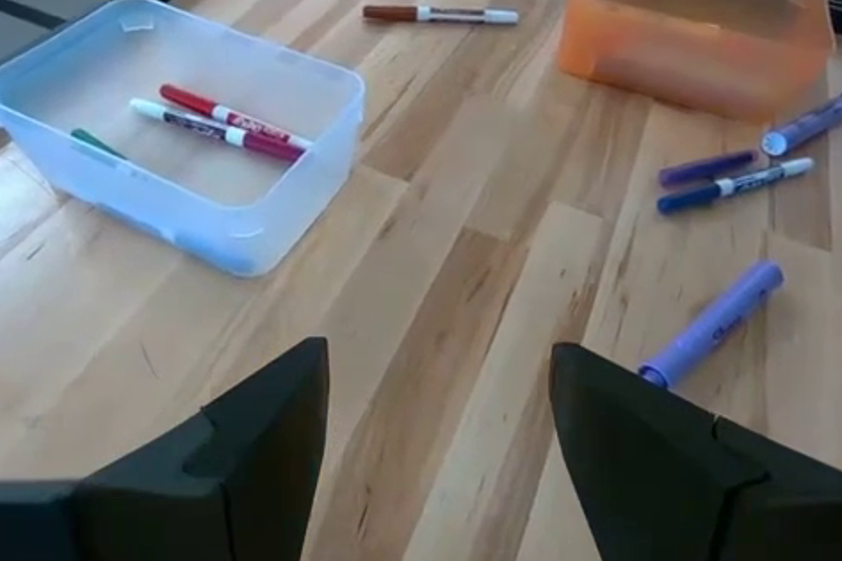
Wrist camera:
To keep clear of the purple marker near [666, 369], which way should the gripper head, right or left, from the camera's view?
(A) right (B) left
(B)
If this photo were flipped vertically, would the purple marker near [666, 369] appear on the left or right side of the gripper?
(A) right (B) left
(A)
